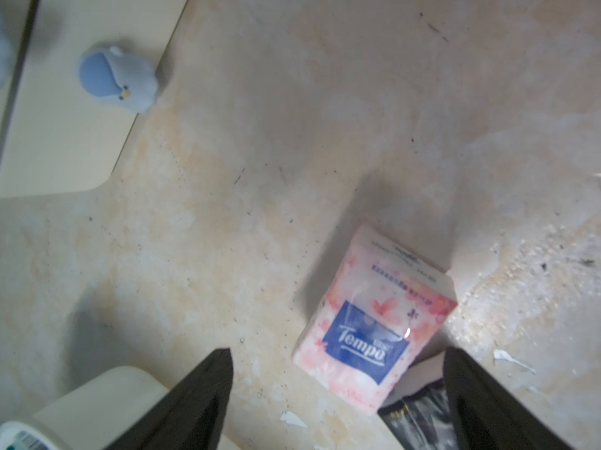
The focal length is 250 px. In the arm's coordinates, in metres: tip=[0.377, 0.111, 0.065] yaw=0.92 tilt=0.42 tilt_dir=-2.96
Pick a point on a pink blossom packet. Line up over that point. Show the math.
Pink blossom packet: pixel (376, 323)
Spot straight below the gripper: (345, 324)
Offset right in the image: about 0.014 m
Offset up in the image: about 0.003 m
Image right, in the arm's axes = (cos(yaw), sin(yaw)) = (cos(0.92), sin(0.92)) = (0.606, 0.796)
Image up, in the arm's axes = (-sin(yaw), cos(yaw)) = (-0.796, 0.606)
Move = offset right * image right + offset up * image up = 0.014 * (0.606, 0.796) + 0.003 * (-0.796, 0.606) = (0.006, 0.013) m
New position = tip + move = (0.377, 0.111) + (0.006, 0.013) = (0.383, 0.124) m
Length of the move = sqrt(0.006^2 + 0.013^2) = 0.014 m
Lined up before the move (within 0.02 m)? 0.014 < 0.02, so yes
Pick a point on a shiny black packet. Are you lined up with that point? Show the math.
Shiny black packet: pixel (419, 420)
Spot straight below the gripper: (345, 324)
Offset right in the image: about 0.036 m
Offset up in the image: about -0.046 m
Image right, in the arm's axes = (cos(yaw), sin(yaw)) = (cos(0.92), sin(0.92)) = (0.606, 0.796)
Image up, in the arm's axes = (-sin(yaw), cos(yaw)) = (-0.796, 0.606)
Move = offset right * image right + offset up * image up = 0.036 * (0.606, 0.796) + (-0.046) * (-0.796, 0.606) = (0.058, 0.001) m
New position = tip + move = (0.377, 0.111) + (0.058, 0.001) = (0.435, 0.112) m
Length of the move = sqrt(0.058^2 + 0.001^2) = 0.058 m
Lined up (within 0.02 m)? 0.058 >= 0.02, so no
